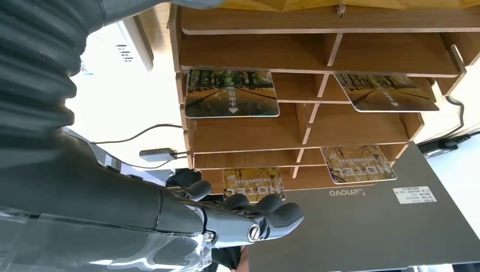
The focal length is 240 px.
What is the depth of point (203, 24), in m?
0.137
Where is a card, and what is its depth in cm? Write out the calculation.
Location: (227, 93)
Endpoints: (185, 94), (275, 94)
Size in pixels = 275 − 185 = 90 px
True size ≈ 5.3 cm
Depth = focal length × true size ÷ size in pixels = 240 × 5.3 ÷ 90 = 14.1 cm
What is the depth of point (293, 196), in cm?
40.5
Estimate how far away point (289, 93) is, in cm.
17.7
